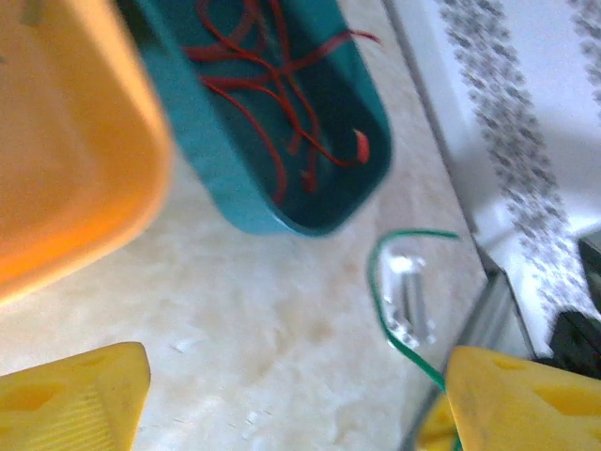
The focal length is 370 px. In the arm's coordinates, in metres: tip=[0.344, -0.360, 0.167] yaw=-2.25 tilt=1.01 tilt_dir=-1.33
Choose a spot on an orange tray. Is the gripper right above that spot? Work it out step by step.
Orange tray: at (86, 150)
Where the gripper would land: (106, 348)
Offset right in the image ≈ -0.027 m
Offset up in the image ≈ 0.102 m
Image right, in the arm's axes = (cos(yaw), sin(yaw)) = (cos(-2.25), sin(-2.25)) = (-0.628, -0.778)
Image up, in the arm's axes = (-sin(yaw), cos(yaw)) = (0.778, -0.628)
Move = offset right × image right + offset up × image up = -0.027 × (-0.628, -0.778) + 0.102 × (0.778, -0.628) = (0.096, -0.043) m
Target = tip + move = (0.344, -0.360) + (0.096, -0.043) = (0.440, -0.403) m
Distance to move = √(0.096² + (-0.043)²) = 0.105 m
Lined up (within 0.02 m)? 0.105 ≥ 0.02, so no
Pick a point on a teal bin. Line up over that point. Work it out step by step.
Teal bin: at (223, 149)
Where the gripper would land: (106, 348)
Offset right in the image ≈ 0.025 m
Offset up in the image ≈ 0.103 m
Image right, in the arm's axes = (cos(yaw), sin(yaw)) = (cos(-2.25), sin(-2.25)) = (-0.628, -0.778)
Image up, in the arm's axes = (-sin(yaw), cos(yaw)) = (0.778, -0.628)
Move = offset right × image right + offset up × image up = 0.025 × (-0.628, -0.778) + 0.103 × (0.778, -0.628) = (0.064, -0.084) m
Target = tip + move = (0.344, -0.360) + (0.064, -0.084) = (0.408, -0.444) m
Distance to move = √(0.064² + (-0.084)²) = 0.106 m
Lined up before the move (within 0.02 m)? 0.106 ≥ 0.02, so no
